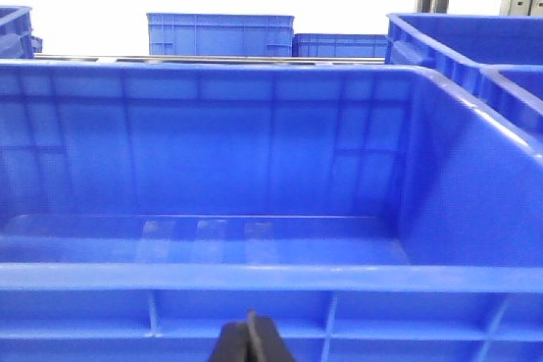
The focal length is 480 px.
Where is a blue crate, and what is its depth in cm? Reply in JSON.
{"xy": [175, 33], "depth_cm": 115.5}
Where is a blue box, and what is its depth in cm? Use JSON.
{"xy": [421, 38], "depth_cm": 53.7}
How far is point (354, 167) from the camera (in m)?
0.462
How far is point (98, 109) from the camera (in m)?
0.436
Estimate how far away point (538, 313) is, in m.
0.177
